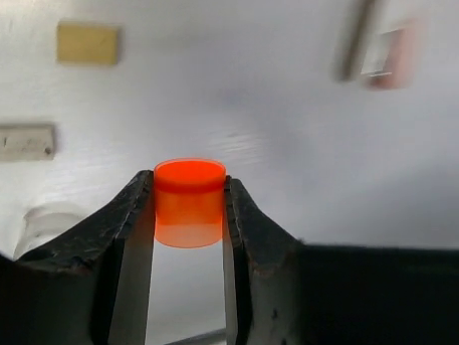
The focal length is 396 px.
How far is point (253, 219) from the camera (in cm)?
9.9
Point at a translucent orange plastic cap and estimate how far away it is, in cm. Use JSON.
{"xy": [188, 215], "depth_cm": 13.5}
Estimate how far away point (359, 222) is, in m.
0.329
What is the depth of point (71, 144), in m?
0.249
